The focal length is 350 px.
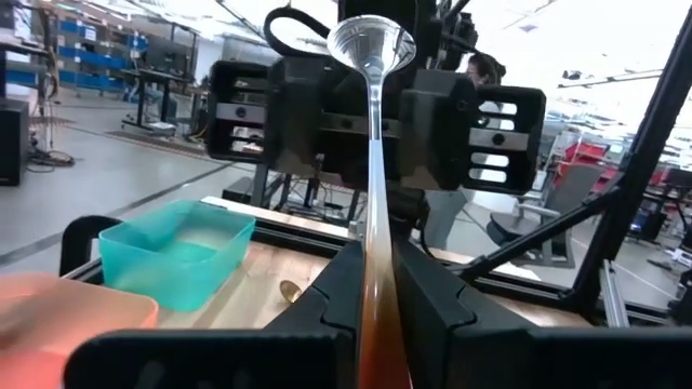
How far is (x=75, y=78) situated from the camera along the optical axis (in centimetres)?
491.2

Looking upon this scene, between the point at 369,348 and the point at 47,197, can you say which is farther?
the point at 47,197

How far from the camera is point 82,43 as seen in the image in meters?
4.83

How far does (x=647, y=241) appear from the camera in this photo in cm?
485.2

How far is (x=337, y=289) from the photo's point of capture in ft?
0.24

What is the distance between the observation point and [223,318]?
39.6 centimetres

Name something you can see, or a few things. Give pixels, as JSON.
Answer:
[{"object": "orange-handled spoon", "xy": [372, 162]}]

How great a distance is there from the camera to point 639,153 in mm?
565

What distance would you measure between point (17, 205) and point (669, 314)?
3309 millimetres

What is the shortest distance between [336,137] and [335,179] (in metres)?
0.03

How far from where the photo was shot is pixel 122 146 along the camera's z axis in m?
4.29

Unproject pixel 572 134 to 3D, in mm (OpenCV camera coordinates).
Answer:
(2842, -805, 4406)

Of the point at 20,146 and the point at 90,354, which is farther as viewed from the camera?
the point at 20,146

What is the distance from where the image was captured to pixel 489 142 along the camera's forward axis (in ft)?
0.63

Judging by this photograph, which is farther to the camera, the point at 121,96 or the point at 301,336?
the point at 121,96

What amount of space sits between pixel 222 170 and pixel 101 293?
13.947 ft

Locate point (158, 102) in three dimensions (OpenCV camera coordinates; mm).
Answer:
(-2755, -1392, 5048)

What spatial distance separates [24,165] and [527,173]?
3.70 meters
